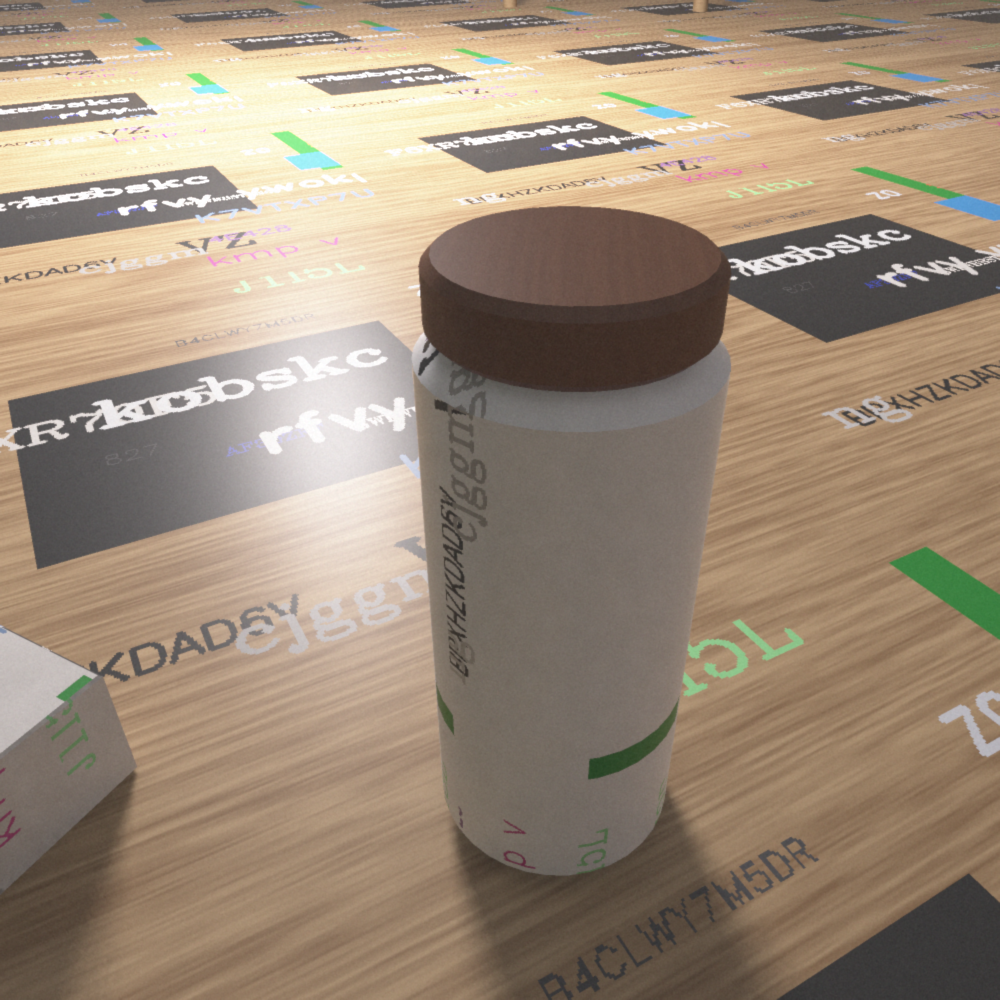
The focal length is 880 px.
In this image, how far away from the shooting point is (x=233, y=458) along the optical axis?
38.9 cm

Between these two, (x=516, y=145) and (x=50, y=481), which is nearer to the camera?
(x=50, y=481)

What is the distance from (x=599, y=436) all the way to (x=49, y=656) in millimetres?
172

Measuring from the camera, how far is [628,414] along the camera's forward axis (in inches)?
5.76

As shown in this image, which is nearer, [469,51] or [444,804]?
[444,804]

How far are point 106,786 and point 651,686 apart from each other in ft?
0.51

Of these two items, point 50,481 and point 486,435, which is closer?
point 486,435

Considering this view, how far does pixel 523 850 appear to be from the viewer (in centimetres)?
21.4

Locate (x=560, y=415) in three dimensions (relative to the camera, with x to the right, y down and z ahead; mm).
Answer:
(10, -14, 146)

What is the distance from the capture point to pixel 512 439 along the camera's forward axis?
14.8cm

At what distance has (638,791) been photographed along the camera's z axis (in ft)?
0.68

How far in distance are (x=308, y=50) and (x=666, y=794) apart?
137.9 centimetres

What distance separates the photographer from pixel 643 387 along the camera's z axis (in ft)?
0.48

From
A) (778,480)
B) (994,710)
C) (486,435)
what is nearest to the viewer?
(486,435)

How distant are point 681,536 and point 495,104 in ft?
3.12

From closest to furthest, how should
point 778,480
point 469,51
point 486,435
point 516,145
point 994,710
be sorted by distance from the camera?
point 486,435
point 994,710
point 778,480
point 516,145
point 469,51

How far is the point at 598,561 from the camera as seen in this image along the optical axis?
161 millimetres

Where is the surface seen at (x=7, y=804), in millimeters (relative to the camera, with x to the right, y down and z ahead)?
(-120, 74, 215)

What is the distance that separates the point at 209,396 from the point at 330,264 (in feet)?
0.61

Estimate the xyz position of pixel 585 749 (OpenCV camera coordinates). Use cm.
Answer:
(1.8, 5.4, 19.1)

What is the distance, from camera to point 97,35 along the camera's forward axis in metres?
1.50

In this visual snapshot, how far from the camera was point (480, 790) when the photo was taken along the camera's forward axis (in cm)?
20.9

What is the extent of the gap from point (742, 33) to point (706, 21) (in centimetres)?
15.7
